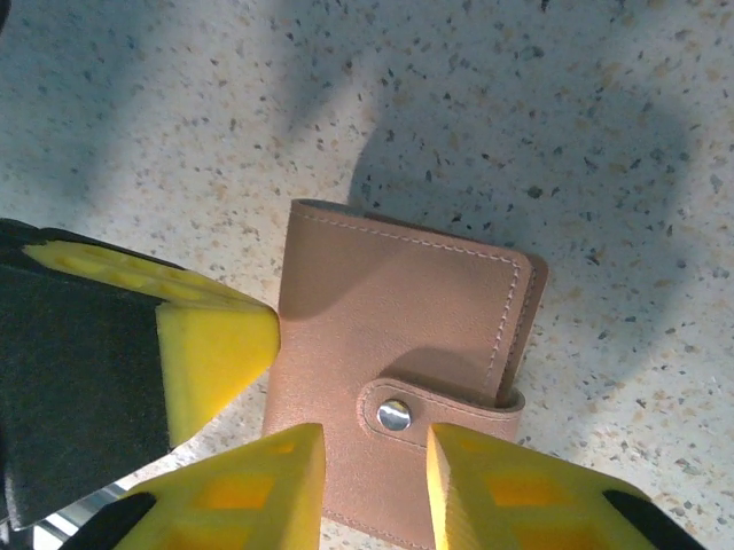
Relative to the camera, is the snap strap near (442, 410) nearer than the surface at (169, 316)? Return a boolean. False
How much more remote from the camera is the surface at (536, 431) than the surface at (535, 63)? I'd say 2.1 centimetres.
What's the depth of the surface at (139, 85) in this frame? Maybe 17.0 centimetres.
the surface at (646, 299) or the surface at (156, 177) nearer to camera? It's the surface at (646, 299).
